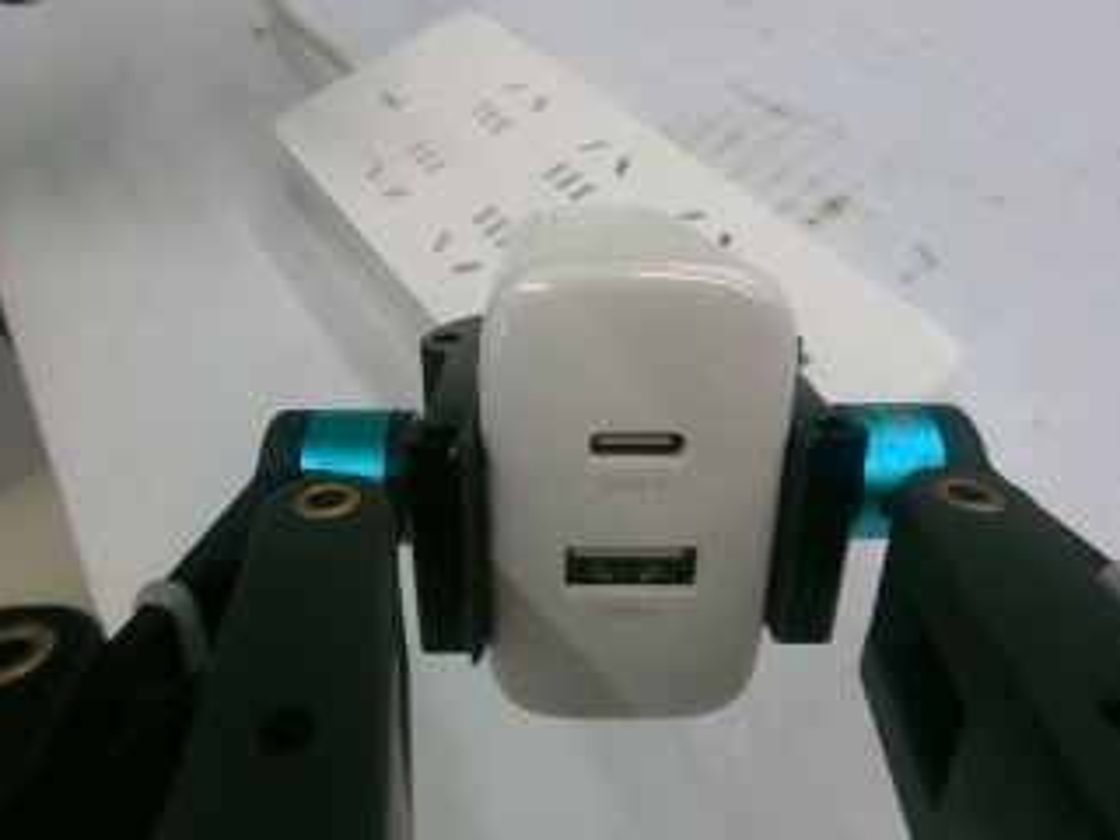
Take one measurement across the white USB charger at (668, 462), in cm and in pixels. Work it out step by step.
Physical size ≈ 3.2 cm
Edge pixels: (488, 462), (782, 462)
Size in the image = 782 - 488 = 294 px
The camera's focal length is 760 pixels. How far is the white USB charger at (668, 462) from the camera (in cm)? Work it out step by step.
Distance from the camera = focal length × physical size / size in the image = 760 × 3.2 / 294 = 8.3 cm
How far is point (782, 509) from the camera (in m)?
0.09
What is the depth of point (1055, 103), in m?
0.24
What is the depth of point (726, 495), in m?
0.08
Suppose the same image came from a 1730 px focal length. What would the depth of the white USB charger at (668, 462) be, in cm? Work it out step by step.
Distance from the camera = focal length × physical size / size in the image = 1730 × 3.2 / 294 = 18.8 cm
